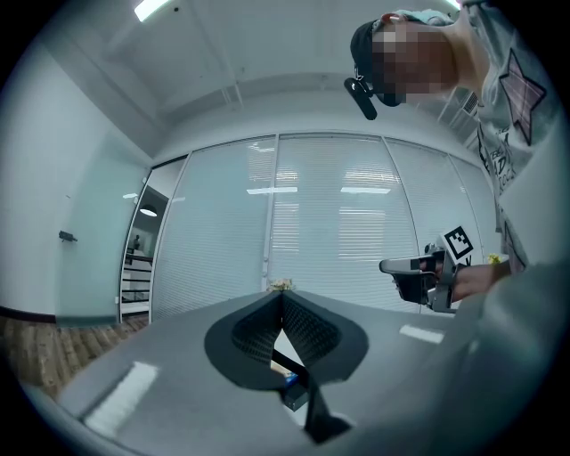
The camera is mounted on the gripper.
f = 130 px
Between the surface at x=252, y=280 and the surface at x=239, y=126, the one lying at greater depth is the surface at x=239, y=126.
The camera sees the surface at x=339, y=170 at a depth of 102.0 centimetres.
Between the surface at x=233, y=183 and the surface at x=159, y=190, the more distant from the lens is the surface at x=159, y=190.
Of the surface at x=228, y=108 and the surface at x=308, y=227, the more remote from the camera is the surface at x=228, y=108.
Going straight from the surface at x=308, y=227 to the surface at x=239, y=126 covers 150.8 centimetres.
